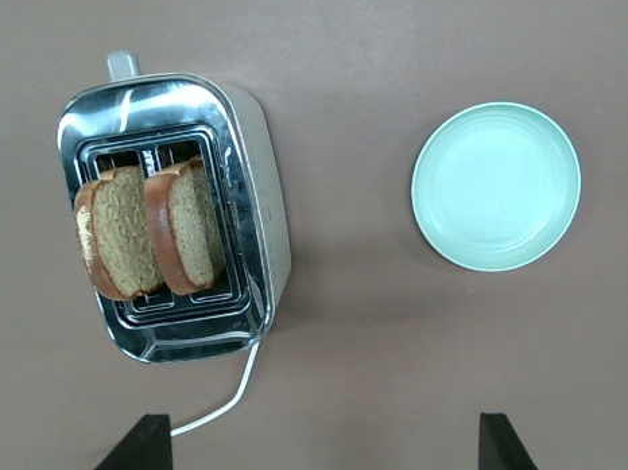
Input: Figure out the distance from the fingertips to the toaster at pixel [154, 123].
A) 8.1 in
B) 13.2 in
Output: B
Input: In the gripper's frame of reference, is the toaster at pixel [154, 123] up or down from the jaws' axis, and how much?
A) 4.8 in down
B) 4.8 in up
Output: B
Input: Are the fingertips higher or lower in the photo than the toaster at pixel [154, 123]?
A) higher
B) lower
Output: B
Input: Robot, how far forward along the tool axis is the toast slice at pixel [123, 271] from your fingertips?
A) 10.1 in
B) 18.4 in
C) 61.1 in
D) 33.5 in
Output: A
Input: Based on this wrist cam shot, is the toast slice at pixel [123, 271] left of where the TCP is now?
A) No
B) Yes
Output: B
